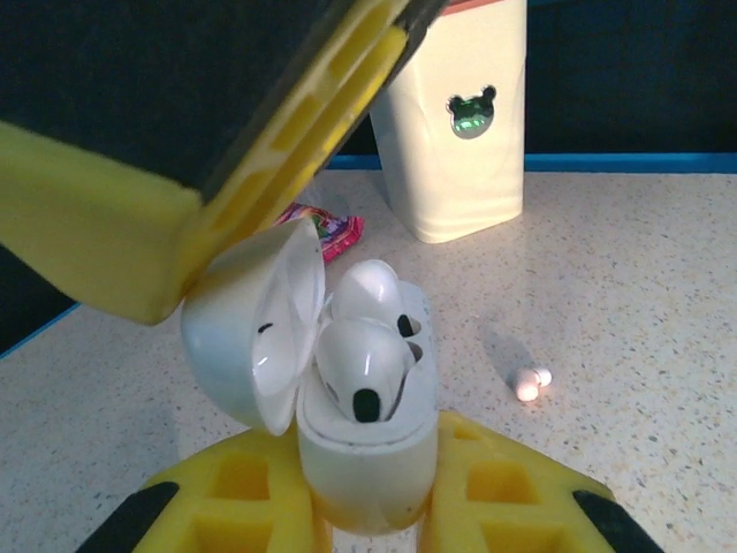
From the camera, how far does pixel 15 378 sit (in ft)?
1.35

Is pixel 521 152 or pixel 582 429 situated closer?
pixel 582 429

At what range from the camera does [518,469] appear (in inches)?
2.60

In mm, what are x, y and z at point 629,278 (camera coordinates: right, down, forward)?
(203, 2, 347)

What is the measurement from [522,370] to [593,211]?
234 millimetres

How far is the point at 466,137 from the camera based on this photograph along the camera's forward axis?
392mm

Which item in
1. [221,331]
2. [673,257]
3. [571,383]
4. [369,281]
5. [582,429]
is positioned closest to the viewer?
[221,331]

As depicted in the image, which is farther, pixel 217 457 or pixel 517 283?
pixel 517 283

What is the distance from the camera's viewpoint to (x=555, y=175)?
51.6 centimetres

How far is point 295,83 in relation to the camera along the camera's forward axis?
4.1 centimetres

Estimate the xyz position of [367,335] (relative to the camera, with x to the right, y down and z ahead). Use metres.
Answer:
(0.000, 0.008, 0.061)

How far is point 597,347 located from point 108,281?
1.009 feet

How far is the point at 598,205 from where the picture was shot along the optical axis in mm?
444

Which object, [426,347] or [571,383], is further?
[571,383]

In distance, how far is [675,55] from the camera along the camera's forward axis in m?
0.47

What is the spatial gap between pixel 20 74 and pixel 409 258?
0.41 metres

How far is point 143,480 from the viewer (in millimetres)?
286

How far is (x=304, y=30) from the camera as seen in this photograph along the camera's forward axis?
0.117ft

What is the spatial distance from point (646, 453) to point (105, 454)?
0.34 m

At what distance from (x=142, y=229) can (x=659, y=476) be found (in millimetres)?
267

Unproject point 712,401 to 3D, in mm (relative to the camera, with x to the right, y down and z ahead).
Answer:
(193, 70, 249)

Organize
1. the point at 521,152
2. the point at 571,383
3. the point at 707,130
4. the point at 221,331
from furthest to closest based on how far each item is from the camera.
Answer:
1. the point at 707,130
2. the point at 521,152
3. the point at 571,383
4. the point at 221,331

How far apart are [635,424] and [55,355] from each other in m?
0.49
